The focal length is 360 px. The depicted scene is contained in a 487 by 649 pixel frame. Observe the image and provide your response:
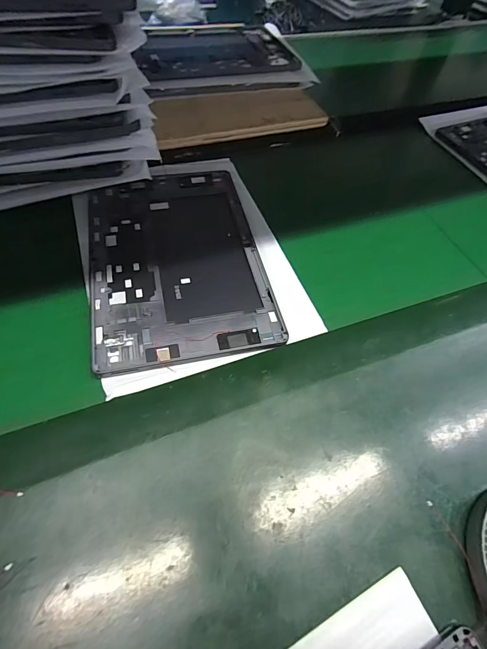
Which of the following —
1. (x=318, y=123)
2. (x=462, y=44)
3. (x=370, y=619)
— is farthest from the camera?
(x=462, y=44)

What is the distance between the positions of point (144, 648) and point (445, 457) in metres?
0.24

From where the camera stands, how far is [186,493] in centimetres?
25.2

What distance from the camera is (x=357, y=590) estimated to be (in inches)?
9.19

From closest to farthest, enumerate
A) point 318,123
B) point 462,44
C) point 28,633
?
1. point 28,633
2. point 318,123
3. point 462,44

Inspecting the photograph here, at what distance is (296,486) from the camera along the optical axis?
262 mm

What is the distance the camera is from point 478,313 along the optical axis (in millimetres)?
354

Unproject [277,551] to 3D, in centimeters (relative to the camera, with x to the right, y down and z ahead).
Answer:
(2.3, 15.1, 24.1)

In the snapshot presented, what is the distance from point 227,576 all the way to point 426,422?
7.50 inches

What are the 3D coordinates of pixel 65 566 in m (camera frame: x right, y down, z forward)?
(-0.110, 0.150, 0.225)

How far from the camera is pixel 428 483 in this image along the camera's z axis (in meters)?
0.27

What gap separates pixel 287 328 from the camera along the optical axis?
12.97 inches

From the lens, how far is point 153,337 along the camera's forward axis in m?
0.32

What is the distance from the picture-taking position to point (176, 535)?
24.1 centimetres

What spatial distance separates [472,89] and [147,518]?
4.585 ft

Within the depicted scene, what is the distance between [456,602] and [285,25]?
36.08 inches

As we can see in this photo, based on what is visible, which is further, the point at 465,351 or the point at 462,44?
the point at 462,44

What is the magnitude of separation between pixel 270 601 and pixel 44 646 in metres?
0.13

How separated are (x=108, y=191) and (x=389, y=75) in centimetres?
82.9

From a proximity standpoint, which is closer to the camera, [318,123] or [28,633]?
[28,633]

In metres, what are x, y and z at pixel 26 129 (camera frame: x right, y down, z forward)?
(-0.196, -0.176, 0.327)

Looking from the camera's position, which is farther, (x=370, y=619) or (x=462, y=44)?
(x=462, y=44)

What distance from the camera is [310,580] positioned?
0.768 ft
